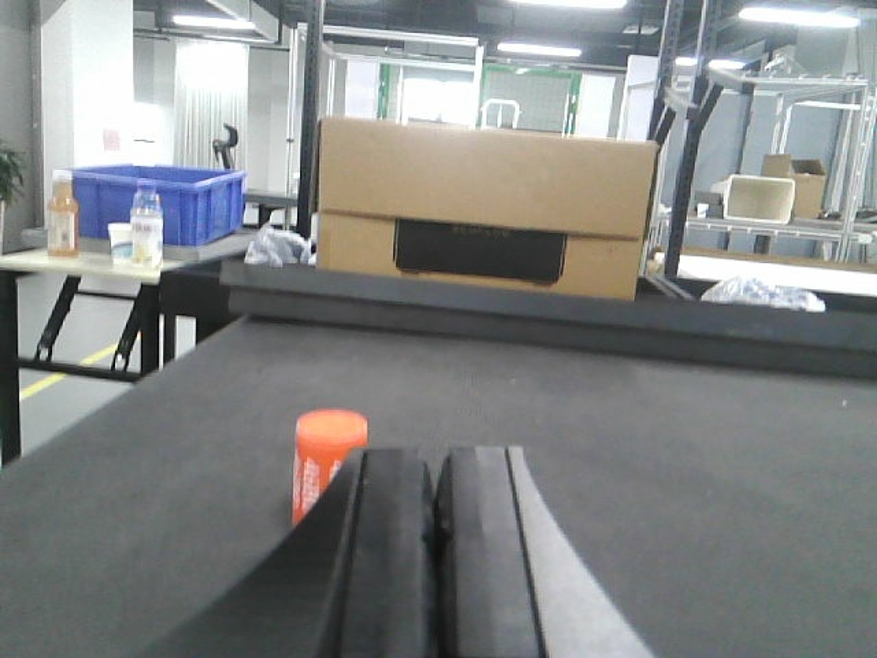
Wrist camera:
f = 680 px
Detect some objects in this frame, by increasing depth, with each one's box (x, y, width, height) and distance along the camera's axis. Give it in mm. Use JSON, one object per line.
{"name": "orange cylindrical container", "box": [292, 409, 75, 115], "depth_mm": 419}
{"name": "large brown cardboard box", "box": [318, 118, 340, 181], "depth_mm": 952}
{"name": "clear plastic bottle", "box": [130, 181, 33, 88], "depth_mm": 1443}
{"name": "white paper cup", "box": [108, 222, 24, 41], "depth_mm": 1520}
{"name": "clear plastic bottle", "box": [45, 170, 34, 88], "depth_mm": 1520}
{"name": "blue plastic crate", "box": [73, 164, 172, 81], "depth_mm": 1636}

